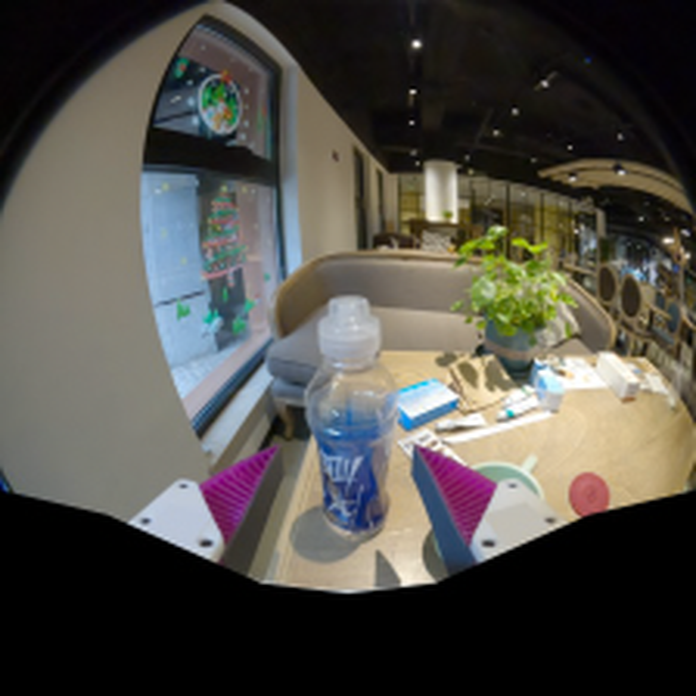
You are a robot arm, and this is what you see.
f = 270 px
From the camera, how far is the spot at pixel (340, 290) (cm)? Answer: 153.0 cm
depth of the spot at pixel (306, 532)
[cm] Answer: 24.5 cm
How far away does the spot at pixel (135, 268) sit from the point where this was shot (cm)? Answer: 46.0 cm
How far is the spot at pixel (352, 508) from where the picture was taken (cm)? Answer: 19.1 cm
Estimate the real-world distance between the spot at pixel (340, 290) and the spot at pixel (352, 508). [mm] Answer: 1414 mm
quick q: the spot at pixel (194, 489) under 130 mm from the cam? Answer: yep
